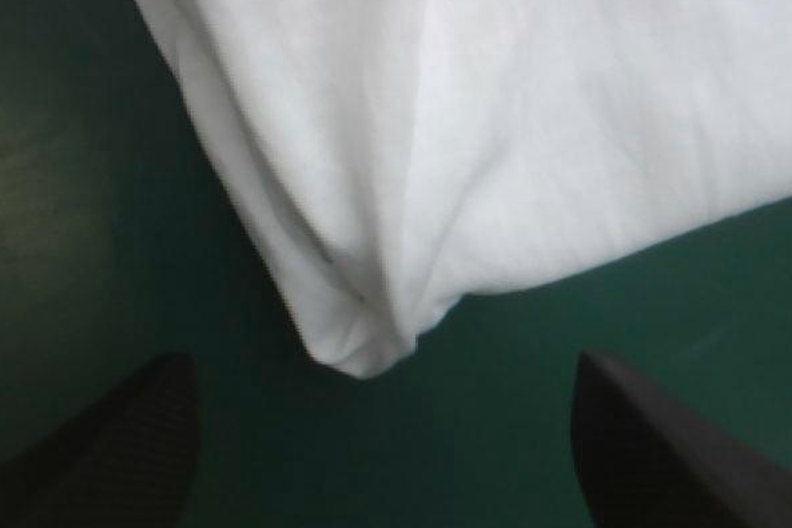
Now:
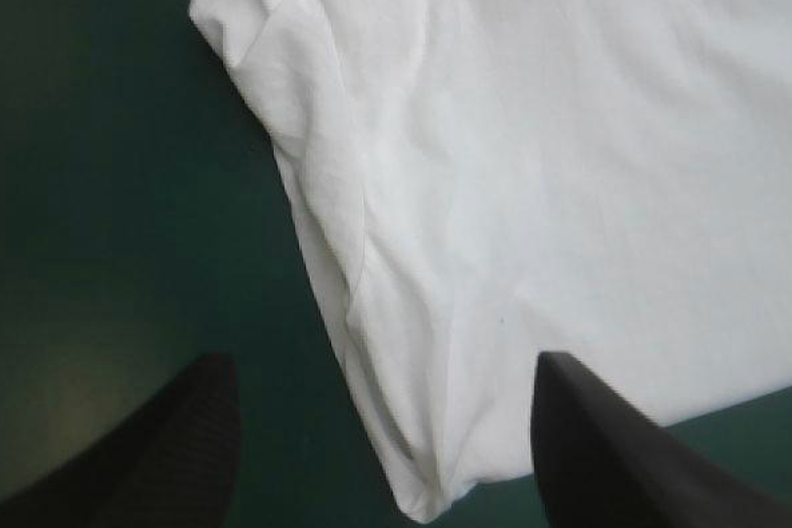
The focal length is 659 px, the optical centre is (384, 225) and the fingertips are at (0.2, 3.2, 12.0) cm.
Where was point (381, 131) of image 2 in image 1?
out of view
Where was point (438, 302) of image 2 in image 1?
out of view
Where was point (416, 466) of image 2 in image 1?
[341, 274]
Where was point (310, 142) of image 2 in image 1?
out of view
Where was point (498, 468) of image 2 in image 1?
[505, 270]
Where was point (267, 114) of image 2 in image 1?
out of view
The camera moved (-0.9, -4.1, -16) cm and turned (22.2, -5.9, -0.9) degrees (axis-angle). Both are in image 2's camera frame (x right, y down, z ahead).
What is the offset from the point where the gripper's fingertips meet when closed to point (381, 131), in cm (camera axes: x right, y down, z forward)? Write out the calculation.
Match in image 1: out of view, so can't triangulate
Depth ≈ 30.6 cm
Right of the camera = (x - centre x) · depth / focal length = (381 - 384) · 30.6 / 659 = -0.1 cm
Down from the camera = (y - centre y) · depth / focal length = (131 - 225) · 30.6 / 659 = -4.4 cm
Offset = (right, down, depth) - fingertips = (-0.1, -4.4, 30.6) - (0.2, 3.2, 12.0) = (-0.3, -7.6, 18.6) cm
Would closing now pinch that exact spot? no
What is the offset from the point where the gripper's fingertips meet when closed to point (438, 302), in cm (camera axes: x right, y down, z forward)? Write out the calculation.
Match in image 1: out of view, so can't triangulate
Depth ≈ 27.8 cm
Right of the camera = (x - centre x) · depth / focal length = (438 - 384) · 27.8 / 659 = 2.3 cm
Down from the camera = (y - centre y) · depth / focal length = (302 - 225) · 27.8 / 659 = 3.2 cm
Offset = (right, down, depth) - fingertips = (2.3, 3.2, 27.8) - (0.2, 3.2, 12.0) = (2.1, 0.0, 15.8) cm
Would closing now pinch that exact spot? no
